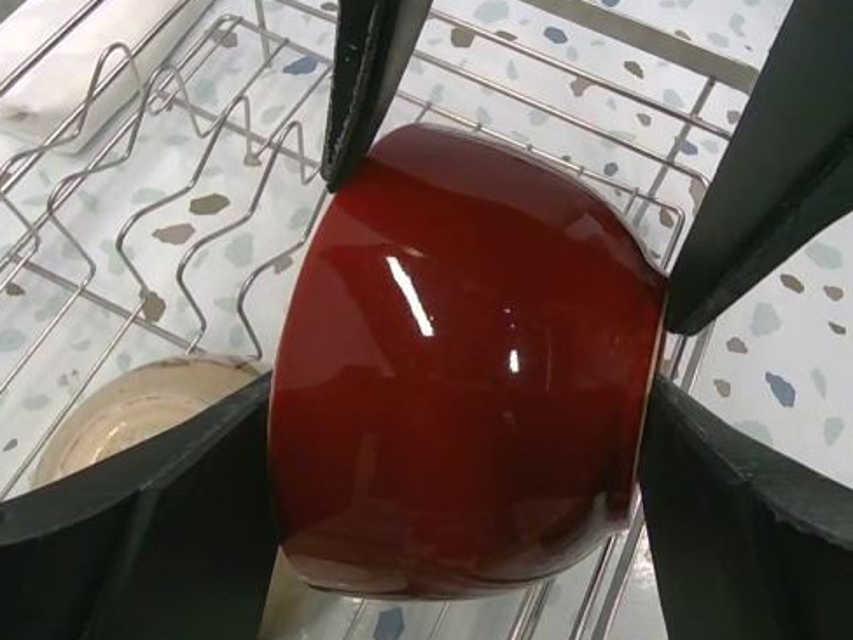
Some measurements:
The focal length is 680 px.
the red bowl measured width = 6.8 cm.
